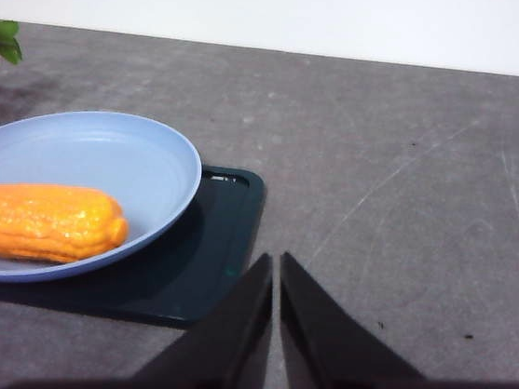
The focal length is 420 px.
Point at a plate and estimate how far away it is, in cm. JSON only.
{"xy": [130, 156], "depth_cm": 38.5}
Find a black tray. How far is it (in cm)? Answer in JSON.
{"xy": [170, 282], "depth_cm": 26.5}
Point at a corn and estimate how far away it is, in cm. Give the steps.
Position in the image: (35, 221)
Edge pixels: (46, 259), (48, 184)
Size in the image = √((48 − 46)² + (259 − 184)²) = 75 px
True size ≈ 4.8 cm
Depth = focal length × true size / size in the image = 420 × 4.8 / 75 = 26.9 cm
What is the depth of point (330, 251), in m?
0.30
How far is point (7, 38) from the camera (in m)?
0.41
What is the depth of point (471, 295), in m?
0.28
